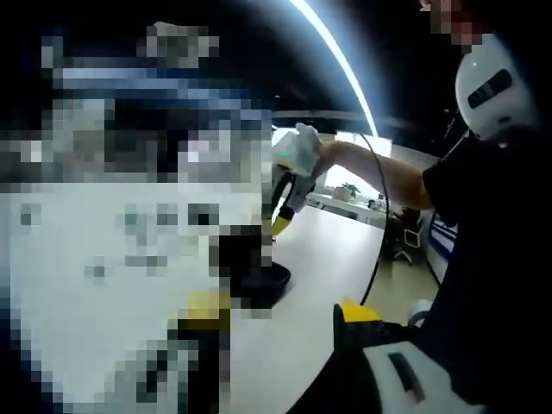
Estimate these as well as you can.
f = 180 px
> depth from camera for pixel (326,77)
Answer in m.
2.44
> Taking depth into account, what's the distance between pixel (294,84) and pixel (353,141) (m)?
2.27
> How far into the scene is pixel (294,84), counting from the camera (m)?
2.92
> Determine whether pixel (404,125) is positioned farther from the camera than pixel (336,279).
Yes
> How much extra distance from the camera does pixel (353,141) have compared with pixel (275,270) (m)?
4.09
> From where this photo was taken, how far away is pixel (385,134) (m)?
3.59
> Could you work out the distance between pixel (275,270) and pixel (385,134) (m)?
4.73
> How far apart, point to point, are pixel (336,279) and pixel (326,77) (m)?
3.43
